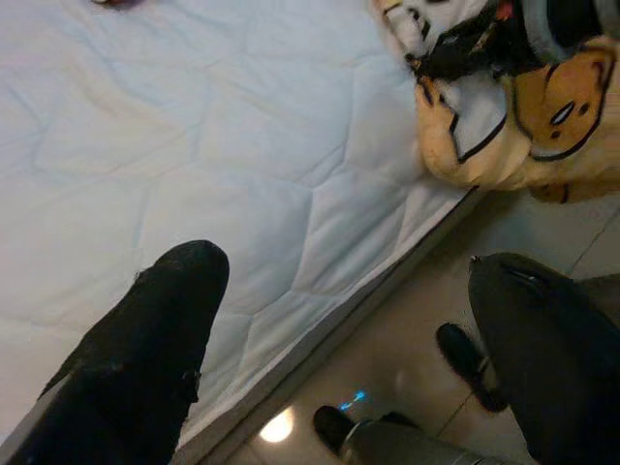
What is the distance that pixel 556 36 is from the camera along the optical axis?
24.5 cm

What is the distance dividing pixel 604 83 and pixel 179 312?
47.8cm

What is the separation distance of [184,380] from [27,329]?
0.786 ft

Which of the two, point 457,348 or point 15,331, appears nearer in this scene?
point 15,331

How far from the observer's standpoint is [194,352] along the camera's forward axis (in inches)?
3.12

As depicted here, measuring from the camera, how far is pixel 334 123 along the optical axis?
1.048 ft

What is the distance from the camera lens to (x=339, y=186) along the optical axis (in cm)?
31.8

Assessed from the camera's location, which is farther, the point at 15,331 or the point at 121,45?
the point at 121,45

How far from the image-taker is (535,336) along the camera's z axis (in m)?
0.071

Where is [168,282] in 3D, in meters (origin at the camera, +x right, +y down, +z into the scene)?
(-0.028, 0.009, 0.076)

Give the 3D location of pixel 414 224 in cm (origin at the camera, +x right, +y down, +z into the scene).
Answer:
(9.4, -0.9, 37.1)

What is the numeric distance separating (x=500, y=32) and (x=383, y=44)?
0.101 m

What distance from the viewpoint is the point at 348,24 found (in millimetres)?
342

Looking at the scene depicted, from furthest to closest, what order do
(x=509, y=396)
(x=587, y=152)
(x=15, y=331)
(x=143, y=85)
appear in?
(x=587, y=152), (x=143, y=85), (x=15, y=331), (x=509, y=396)

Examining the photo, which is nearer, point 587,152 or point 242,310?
point 242,310

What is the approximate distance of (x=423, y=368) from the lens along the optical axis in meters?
0.823

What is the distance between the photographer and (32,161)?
293 millimetres

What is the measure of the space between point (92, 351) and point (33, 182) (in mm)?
289

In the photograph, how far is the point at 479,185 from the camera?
0.371 meters

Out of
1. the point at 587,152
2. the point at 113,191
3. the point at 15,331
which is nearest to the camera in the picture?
the point at 15,331

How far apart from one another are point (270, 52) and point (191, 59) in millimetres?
67

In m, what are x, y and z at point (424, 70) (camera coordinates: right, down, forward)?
(0.092, -0.136, 0.326)

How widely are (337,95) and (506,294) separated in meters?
0.273
